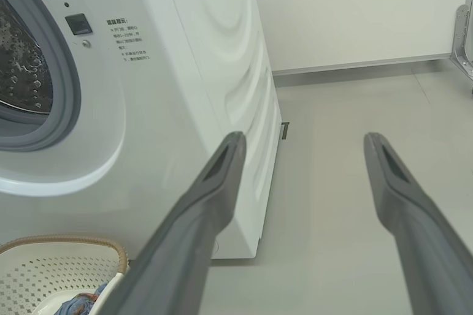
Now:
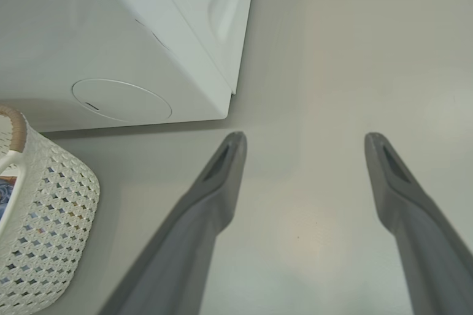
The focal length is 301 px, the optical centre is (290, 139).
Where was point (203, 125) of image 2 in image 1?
[238, 262]
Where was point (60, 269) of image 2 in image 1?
out of view
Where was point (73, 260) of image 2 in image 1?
out of view
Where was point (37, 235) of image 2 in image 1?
out of view
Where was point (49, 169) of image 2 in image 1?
hidden
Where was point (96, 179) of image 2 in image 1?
hidden
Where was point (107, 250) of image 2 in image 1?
out of view
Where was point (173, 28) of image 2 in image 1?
[237, 198]
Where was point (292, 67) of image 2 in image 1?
[303, 218]
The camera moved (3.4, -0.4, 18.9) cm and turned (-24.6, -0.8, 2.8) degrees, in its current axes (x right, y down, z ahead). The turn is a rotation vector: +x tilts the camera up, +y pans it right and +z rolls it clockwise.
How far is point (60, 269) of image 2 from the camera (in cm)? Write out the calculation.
In image 1: out of view, so can't triangulate
Depth by eye ≈ 34.4 cm
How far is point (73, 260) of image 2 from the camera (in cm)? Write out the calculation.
In image 1: out of view, so can't triangulate
Depth by eye ≈ 36.5 cm
